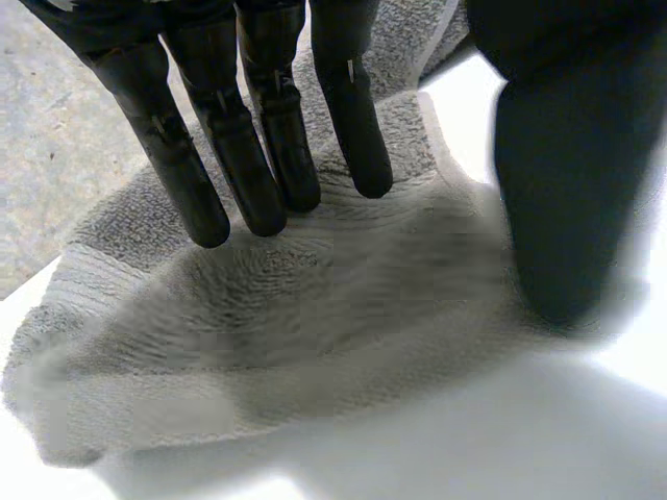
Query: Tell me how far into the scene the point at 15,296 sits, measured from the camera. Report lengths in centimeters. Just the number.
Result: 49.3
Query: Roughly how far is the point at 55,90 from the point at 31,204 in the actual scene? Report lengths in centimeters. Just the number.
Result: 14.8
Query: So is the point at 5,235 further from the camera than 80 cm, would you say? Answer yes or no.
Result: No
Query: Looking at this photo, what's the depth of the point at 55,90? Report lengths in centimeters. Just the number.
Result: 50.8
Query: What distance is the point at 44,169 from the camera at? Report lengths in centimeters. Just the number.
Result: 51.8
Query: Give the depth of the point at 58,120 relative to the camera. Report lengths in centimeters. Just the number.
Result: 51.6
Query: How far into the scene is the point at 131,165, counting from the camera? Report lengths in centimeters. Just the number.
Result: 57.2
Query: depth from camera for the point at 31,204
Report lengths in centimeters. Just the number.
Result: 51.8
